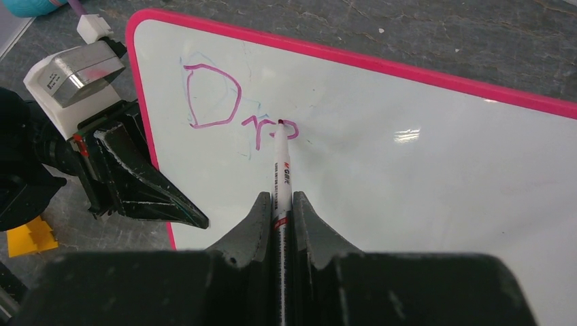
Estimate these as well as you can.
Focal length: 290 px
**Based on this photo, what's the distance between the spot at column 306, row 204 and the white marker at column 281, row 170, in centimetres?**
They're about 2.8 centimetres apart.

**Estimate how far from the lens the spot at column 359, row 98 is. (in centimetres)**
Around 16.3 centimetres.

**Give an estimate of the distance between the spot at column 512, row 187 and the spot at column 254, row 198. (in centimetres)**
17.1 centimetres

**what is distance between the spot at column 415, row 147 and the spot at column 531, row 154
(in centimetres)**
5.5 centimetres or so.

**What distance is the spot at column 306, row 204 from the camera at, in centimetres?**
Roughly 12.4 centimetres.

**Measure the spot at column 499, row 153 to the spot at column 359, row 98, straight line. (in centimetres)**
7.9 centimetres or so.

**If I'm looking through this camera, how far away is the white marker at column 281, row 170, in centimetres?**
Around 14.6 centimetres.

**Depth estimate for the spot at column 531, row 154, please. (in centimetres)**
Close to 14.9 centimetres.

